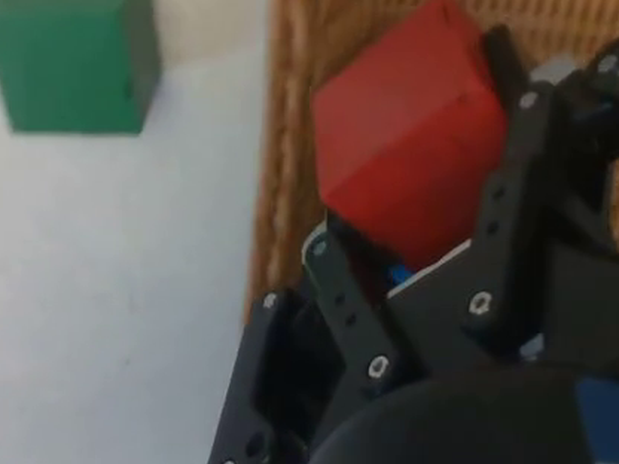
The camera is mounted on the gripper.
[INFO] the surface at x=0, y=302 camera range: 46 cm
[INFO] the surface at x=313, y=5 range from camera: 29 cm
[INFO] the surface at x=203, y=3 depth: 35 cm
[INFO] true distance the surface at x=393, y=15 to the surface at x=174, y=238: 16 cm
[INFO] lens-to-surface at x=55, y=372 distance: 49 cm
